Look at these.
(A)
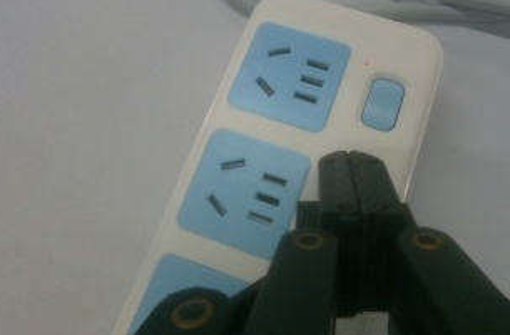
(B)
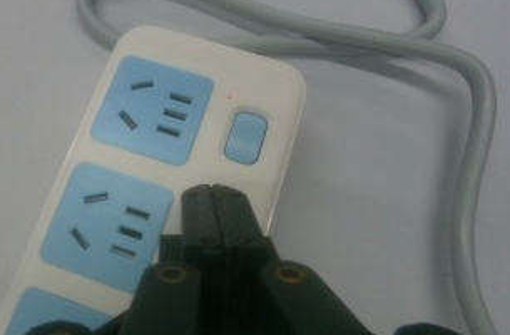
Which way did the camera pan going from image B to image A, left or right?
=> Left.
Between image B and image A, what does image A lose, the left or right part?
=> Right.
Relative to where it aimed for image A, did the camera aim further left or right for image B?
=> Right.
